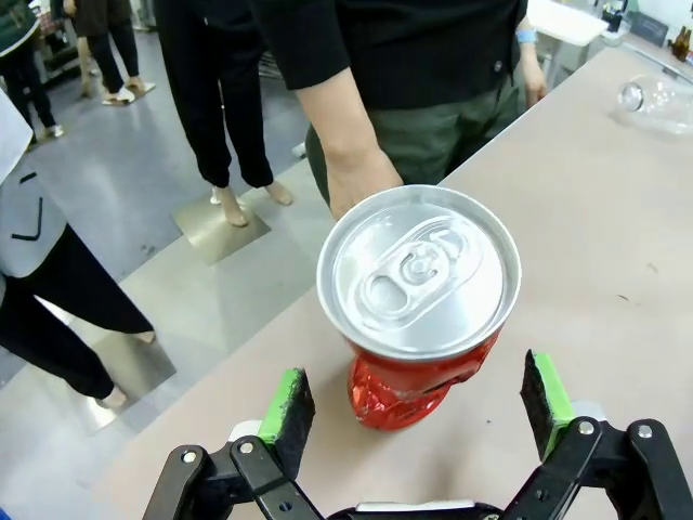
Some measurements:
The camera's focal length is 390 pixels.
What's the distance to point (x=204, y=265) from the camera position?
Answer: I'd estimate 54.0 inches.
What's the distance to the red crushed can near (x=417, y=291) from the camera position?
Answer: I'd estimate 3.7 inches.
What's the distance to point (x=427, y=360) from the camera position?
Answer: I'd estimate 3.3 inches.
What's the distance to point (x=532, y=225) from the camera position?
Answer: I'd estimate 11.1 inches.
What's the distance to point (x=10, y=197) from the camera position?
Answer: I'd estimate 20.2 inches.
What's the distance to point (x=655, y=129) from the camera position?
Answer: I'd estimate 16.6 inches.
